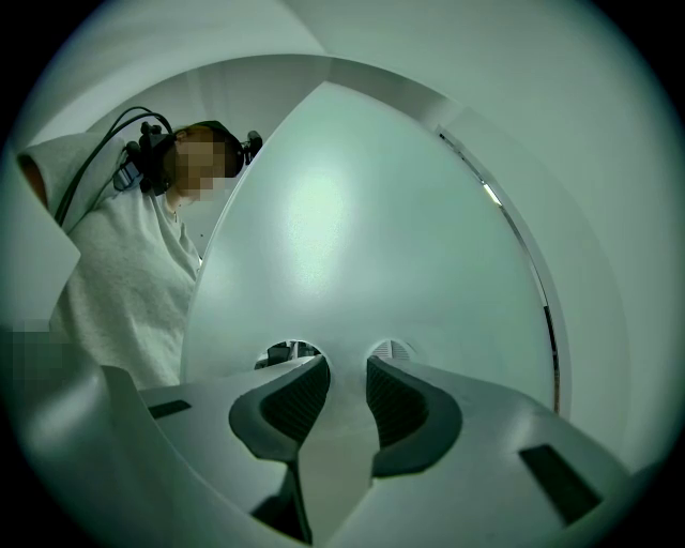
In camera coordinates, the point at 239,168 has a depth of 364 millimeters.
